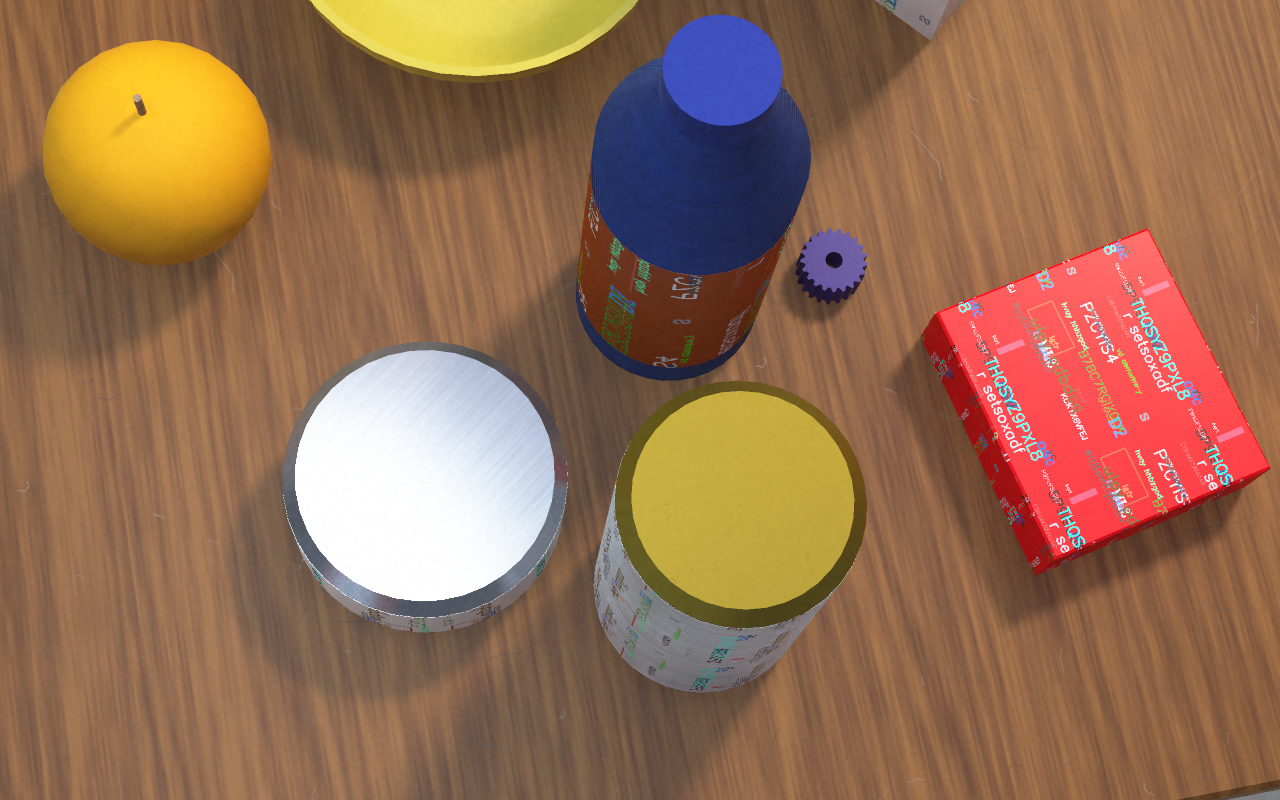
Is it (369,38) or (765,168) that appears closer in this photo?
(765,168)

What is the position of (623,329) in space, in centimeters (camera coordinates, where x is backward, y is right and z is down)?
(-66.1, -0.5, -2.1)

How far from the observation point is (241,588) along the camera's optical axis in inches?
26.35

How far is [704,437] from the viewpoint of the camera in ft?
1.856

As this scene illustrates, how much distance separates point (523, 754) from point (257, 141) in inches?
8.00

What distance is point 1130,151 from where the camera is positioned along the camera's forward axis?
2.396ft

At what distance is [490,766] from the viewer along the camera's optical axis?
0.660m

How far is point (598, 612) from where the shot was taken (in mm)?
667

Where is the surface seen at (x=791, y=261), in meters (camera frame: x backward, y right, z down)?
(-0.711, 0.050, -0.045)

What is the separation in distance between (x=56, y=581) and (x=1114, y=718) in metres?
0.329

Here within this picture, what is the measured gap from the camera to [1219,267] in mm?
721

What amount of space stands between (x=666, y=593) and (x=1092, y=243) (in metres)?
0.240

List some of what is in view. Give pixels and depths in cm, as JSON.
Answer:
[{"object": "bottle", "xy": [690, 201], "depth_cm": 56.9}, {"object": "can", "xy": [425, 486], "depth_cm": 64.6}]

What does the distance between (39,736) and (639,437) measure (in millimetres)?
219

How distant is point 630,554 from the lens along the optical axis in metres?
0.559

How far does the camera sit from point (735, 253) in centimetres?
58.6

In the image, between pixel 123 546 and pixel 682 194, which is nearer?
pixel 682 194

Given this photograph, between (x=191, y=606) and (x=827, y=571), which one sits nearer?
(x=827, y=571)
